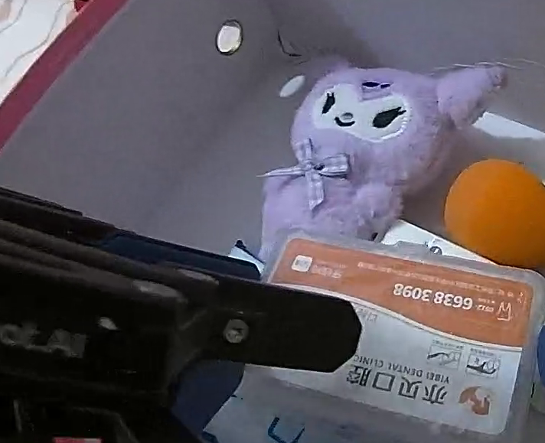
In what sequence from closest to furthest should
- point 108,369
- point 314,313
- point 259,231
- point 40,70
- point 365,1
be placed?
point 108,369, point 314,313, point 40,70, point 365,1, point 259,231

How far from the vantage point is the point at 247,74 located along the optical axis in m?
0.304

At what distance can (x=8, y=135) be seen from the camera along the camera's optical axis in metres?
0.209

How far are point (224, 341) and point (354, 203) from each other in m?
0.119

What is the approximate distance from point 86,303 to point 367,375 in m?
0.105

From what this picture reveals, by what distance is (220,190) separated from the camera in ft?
0.932

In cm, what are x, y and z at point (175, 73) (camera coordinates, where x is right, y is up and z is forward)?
(-4.8, 7.0, 26.6)

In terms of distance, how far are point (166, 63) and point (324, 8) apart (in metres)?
0.080

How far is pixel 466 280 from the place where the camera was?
15.9cm

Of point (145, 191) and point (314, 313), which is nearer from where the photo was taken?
point (314, 313)

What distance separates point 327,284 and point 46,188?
0.439 ft

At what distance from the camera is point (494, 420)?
0.132 meters

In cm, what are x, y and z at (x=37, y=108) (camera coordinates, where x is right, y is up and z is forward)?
(-9.6, 4.4, 21.5)

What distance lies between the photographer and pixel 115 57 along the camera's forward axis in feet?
0.772

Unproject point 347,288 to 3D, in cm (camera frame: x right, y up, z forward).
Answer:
(2.2, -2.0, 17.0)

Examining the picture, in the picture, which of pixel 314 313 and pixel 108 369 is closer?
pixel 108 369

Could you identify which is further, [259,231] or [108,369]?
[259,231]

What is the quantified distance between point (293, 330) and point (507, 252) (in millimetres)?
108

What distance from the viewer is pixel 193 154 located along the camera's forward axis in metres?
0.296

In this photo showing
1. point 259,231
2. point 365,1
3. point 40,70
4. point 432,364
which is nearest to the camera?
point 432,364

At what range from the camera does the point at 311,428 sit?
0.186 metres

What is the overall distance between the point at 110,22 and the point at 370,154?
0.401ft

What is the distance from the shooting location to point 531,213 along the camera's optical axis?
191 millimetres
